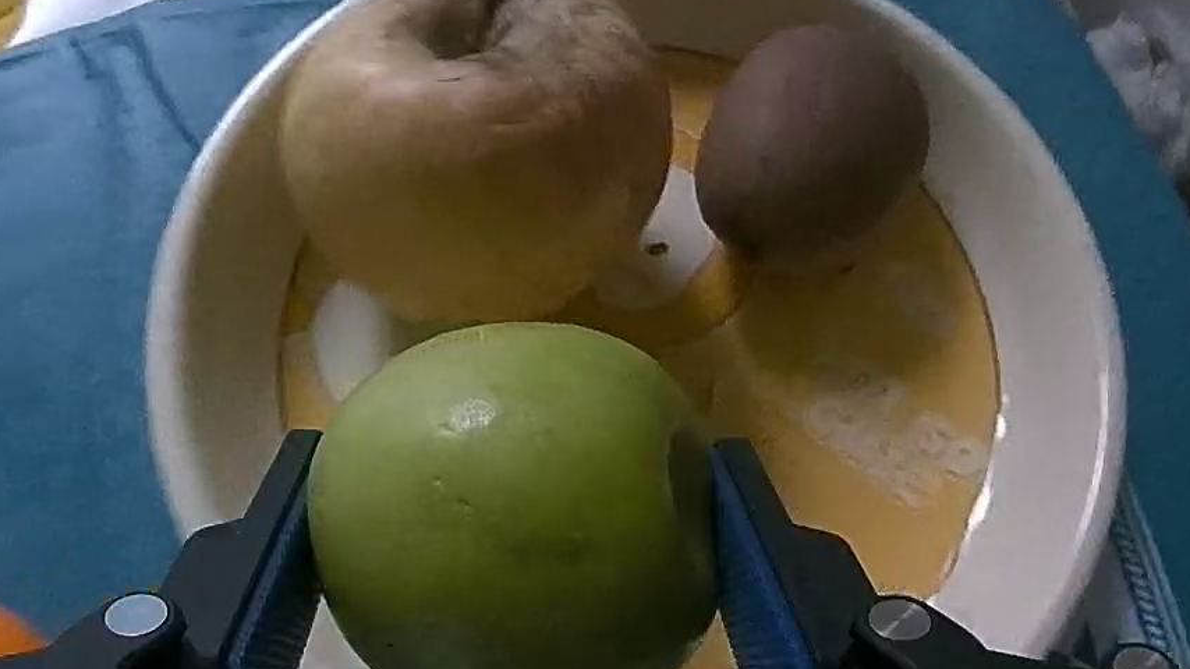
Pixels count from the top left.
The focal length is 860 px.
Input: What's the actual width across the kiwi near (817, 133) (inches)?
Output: 1.7 inches
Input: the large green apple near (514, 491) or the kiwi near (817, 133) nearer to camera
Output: the large green apple
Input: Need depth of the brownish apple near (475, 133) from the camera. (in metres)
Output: 0.132 metres
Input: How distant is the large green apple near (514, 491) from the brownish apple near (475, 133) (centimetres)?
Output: 6.2 centimetres
